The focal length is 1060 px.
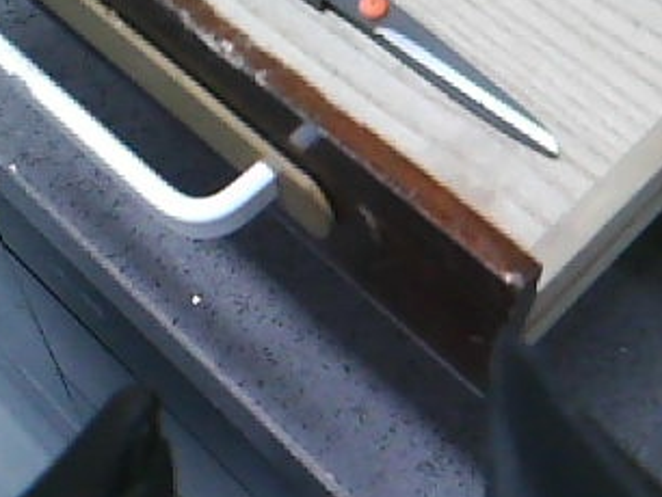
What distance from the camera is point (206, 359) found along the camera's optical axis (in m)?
0.43

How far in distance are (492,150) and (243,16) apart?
9.7 cm

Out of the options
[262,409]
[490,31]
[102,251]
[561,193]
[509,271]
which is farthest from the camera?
[102,251]

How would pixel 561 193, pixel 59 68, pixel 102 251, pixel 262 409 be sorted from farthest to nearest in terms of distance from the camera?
pixel 59 68 → pixel 102 251 → pixel 262 409 → pixel 561 193

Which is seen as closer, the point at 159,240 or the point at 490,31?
the point at 490,31

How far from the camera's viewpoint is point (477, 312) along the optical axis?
0.865 ft

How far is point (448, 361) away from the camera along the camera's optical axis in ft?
1.01

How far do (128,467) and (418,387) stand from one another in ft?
1.09

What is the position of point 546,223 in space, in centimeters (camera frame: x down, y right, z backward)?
(-0.8, 6.5, -32.2)

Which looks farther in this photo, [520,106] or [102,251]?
[102,251]

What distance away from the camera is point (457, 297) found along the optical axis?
0.873 feet

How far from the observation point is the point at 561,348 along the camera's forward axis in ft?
1.41

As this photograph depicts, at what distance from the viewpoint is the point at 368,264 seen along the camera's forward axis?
0.976ft

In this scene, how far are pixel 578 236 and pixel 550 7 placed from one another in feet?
0.41

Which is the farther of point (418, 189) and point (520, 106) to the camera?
point (520, 106)

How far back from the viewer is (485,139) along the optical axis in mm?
336

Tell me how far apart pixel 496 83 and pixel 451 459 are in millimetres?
148

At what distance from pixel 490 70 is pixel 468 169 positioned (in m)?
0.04

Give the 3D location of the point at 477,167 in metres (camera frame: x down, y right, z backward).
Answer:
(-0.025, 0.045, -0.330)

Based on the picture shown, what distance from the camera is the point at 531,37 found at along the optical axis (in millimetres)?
353

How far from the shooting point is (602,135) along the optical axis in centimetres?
33.5

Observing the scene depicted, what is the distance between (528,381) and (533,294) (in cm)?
14.5

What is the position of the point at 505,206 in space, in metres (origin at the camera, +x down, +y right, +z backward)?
(-0.013, 0.053, -0.324)
